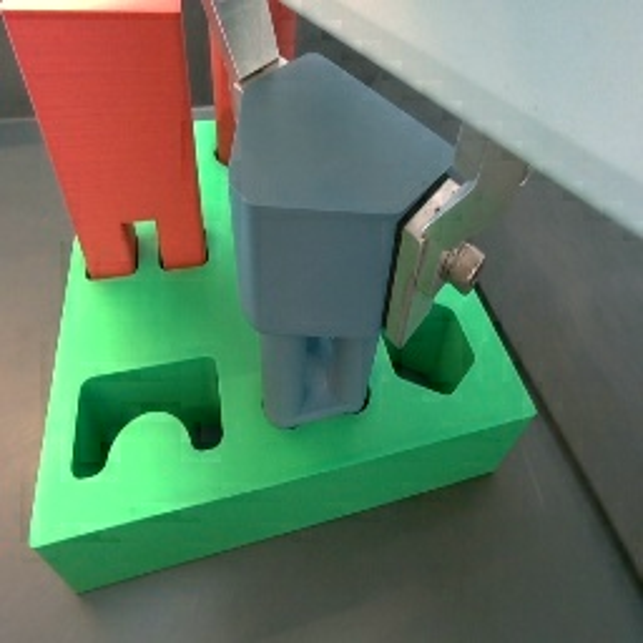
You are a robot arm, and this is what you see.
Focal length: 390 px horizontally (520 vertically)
What distance is pixel (114, 611) from the camera at? A rough figure will do.
0.18 m
From the camera, how far is pixel (74, 310)? A rough figure will do.
0.20 m
Pixel (74, 310) from pixel (114, 611), distance? A rough figure will do.
0.11 m
